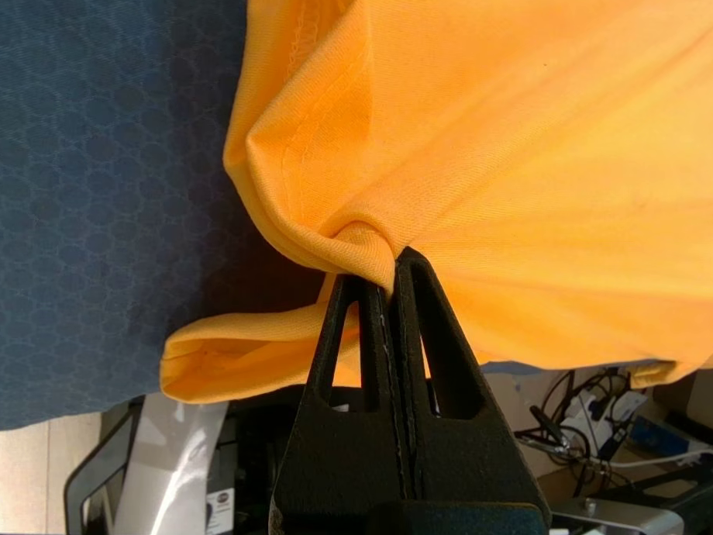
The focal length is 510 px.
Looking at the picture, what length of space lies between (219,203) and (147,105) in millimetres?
33

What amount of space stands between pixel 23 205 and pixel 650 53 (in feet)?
0.739

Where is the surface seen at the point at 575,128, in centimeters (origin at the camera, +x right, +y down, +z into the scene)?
(8.1, -5.2, 19.1)

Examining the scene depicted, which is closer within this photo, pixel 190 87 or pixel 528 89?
pixel 190 87

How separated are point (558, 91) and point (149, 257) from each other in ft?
0.481

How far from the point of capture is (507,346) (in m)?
0.220

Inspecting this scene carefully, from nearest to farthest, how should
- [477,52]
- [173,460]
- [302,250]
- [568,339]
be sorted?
[302,250], [477,52], [568,339], [173,460]

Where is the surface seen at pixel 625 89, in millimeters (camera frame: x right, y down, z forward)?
(105, -69, 202)

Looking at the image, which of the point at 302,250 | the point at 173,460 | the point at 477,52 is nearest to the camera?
the point at 302,250

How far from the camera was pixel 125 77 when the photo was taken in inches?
4.77

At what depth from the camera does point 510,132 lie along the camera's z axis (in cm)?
16.9

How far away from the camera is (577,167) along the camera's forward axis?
0.198 metres

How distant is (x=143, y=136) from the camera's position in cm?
12.9

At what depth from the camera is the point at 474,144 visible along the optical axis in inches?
6.34

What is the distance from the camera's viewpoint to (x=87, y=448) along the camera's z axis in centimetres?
68.3

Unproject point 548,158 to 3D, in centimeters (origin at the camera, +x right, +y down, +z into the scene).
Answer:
(7.0, -4.0, 18.8)

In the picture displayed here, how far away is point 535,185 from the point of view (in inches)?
7.39

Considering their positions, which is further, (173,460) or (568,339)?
(173,460)

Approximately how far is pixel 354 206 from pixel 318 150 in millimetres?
18

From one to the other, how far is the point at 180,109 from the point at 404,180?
6.4cm

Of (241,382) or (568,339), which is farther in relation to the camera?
(568,339)

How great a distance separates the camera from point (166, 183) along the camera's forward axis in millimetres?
137

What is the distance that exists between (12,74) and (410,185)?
10.1 centimetres
